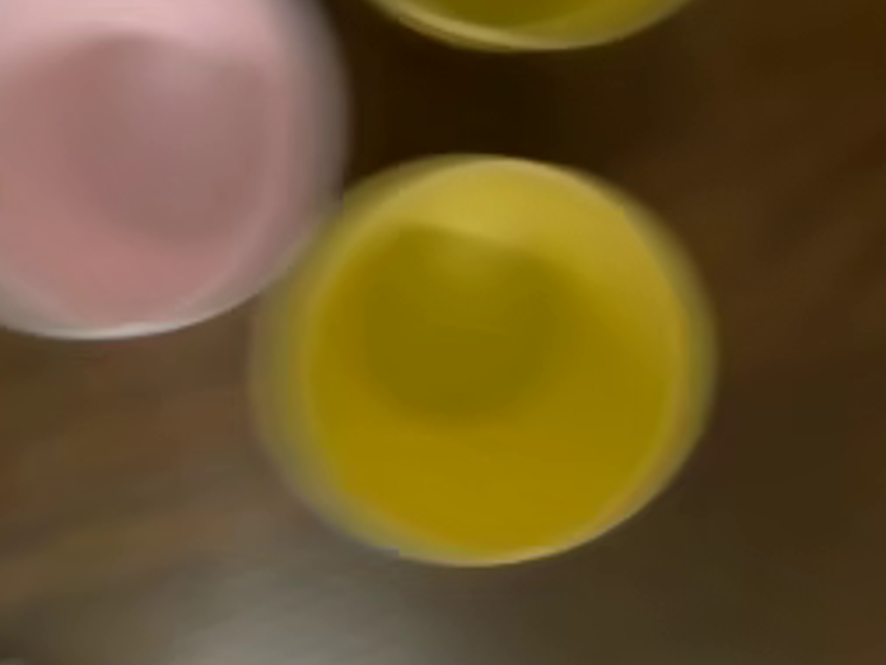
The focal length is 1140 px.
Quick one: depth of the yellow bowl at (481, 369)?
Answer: 0.285 meters.
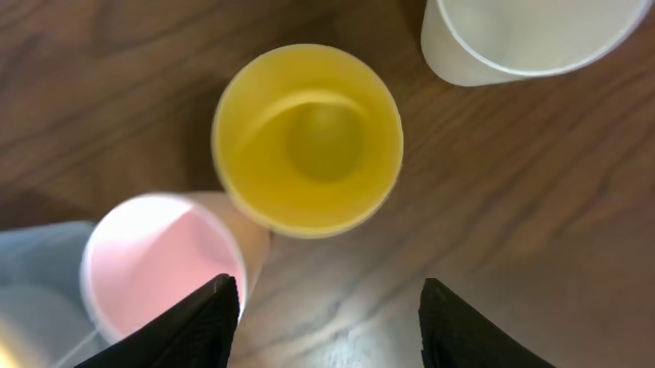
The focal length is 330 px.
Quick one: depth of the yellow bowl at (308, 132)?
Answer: 0.214 meters.
